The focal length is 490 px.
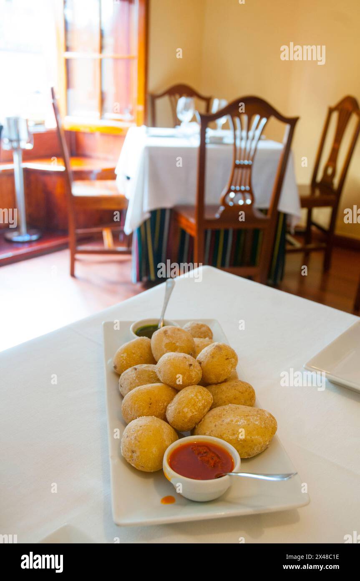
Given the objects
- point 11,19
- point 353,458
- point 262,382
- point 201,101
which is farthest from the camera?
point 201,101

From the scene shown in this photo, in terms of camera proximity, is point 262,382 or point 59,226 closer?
point 262,382

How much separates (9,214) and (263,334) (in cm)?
302

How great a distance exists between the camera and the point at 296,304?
108 centimetres

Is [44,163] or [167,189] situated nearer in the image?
[167,189]

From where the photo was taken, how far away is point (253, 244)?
2713mm

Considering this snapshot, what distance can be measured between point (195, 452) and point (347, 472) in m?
0.20

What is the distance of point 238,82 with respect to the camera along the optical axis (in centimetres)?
393

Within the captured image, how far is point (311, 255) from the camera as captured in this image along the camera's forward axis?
3.55 m

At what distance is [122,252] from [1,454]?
7.77 ft

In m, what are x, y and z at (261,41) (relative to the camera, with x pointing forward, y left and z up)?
(3.75, -0.62, 1.90)

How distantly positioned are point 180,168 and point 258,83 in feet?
5.96

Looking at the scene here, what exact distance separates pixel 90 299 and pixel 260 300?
162 centimetres

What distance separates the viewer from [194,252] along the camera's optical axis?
8.29ft

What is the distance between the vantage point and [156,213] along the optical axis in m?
2.65

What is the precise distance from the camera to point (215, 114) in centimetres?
217

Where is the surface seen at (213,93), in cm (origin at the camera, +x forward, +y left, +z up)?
(407, -28, 163)

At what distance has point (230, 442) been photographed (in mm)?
569

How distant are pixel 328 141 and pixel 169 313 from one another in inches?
124

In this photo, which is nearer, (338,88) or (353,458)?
(353,458)

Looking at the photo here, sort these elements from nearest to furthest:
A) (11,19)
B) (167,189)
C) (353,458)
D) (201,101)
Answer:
1. (353,458)
2. (167,189)
3. (11,19)
4. (201,101)

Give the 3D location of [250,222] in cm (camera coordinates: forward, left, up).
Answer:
(245, -35, 34)

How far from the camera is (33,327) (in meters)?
2.26
